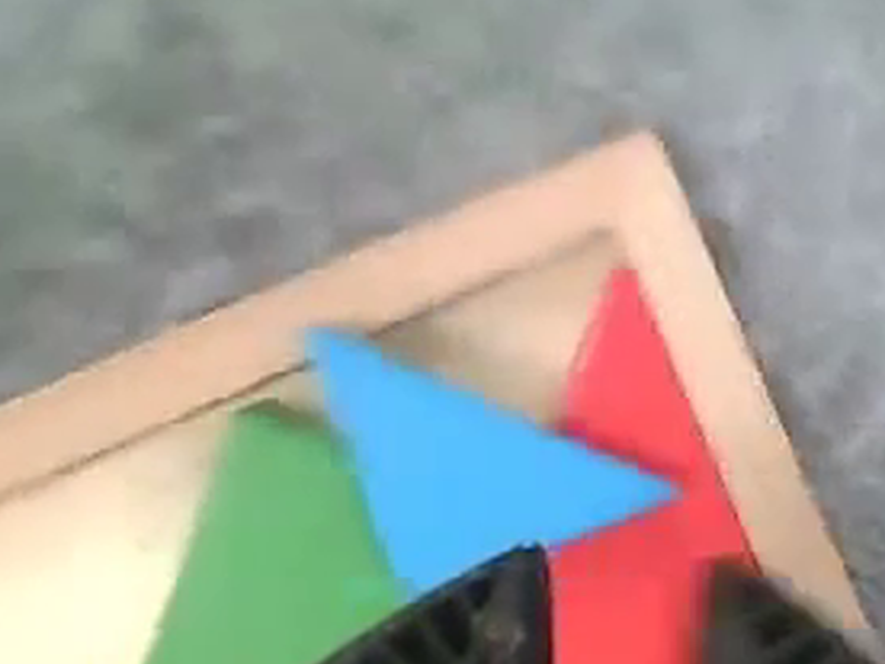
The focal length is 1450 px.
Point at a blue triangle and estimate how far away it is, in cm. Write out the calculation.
Pixel: (463, 482)
Edge pixels: (410, 588), (495, 404)
Size in the image = √((495 − 410)² + (588 − 404)²) = 203 px
Real size ≈ 2.5 cm
Distance from the camera = focal length × real size / size in the image = 1450 × 2.5 / 203 = 17.9 cm
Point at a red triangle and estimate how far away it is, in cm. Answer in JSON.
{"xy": [626, 582], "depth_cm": 18.7}
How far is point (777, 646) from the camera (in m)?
0.120
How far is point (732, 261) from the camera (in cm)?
19.3
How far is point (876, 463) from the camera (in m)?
0.199
